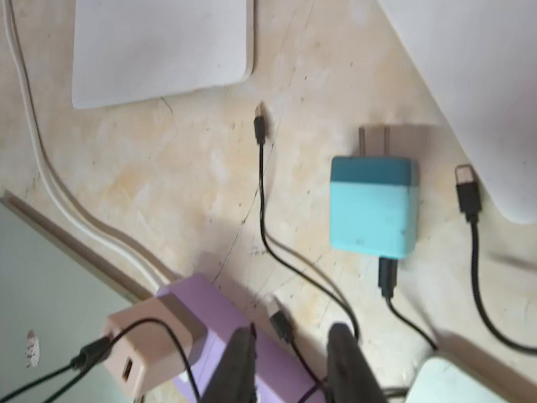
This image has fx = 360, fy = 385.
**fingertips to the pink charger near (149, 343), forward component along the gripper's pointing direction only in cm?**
6.5 centimetres.

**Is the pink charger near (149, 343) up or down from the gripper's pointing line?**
Down.

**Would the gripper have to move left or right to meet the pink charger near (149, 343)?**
Left.

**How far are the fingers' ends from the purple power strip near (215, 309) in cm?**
15.2 centimetres.

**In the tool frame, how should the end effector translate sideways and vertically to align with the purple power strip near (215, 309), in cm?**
Left by 4.8 centimetres; down by 10.1 centimetres.

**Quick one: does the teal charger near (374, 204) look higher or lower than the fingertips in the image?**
Higher.

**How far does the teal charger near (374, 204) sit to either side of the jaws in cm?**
Right by 4.1 centimetres.

